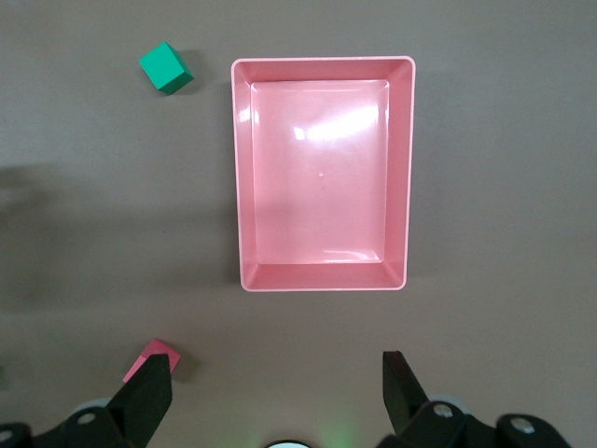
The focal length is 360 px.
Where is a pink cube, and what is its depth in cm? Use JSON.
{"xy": [156, 347], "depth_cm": 63.9}
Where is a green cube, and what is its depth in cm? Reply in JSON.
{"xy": [162, 64], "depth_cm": 51.4}
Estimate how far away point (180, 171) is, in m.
0.593
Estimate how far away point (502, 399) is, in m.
0.673
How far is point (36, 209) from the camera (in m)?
0.608
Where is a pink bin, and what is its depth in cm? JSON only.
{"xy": [324, 123], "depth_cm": 57.5}
